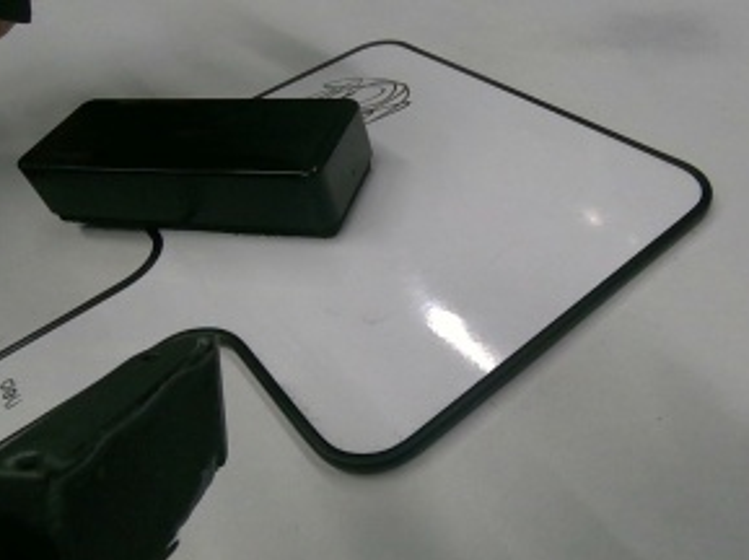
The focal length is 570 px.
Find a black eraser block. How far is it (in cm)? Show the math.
Position in the image: (198, 146)
Opposite edges: (19, 168), (369, 168)
Span in pixels = 369 - 19 = 350 px
Physical span ~ 13.0 cm
Distance from the camera = focal length * physical span / span in pixels = 570 * 13.0 / 350 = 21.2 cm
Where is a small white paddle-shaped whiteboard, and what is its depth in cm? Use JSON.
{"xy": [496, 234], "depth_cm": 19.4}
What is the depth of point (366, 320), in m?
0.18
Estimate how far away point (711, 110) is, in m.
0.23
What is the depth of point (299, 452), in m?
0.15
